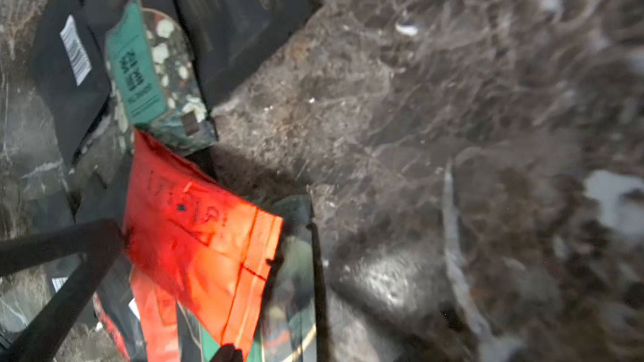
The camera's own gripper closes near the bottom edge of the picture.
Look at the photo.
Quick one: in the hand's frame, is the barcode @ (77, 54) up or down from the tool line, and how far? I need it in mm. up by 61
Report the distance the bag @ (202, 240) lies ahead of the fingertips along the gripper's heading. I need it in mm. 34
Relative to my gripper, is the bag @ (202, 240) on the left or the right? left
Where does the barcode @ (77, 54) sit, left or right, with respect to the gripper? left
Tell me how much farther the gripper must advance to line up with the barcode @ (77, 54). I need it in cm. 12.8
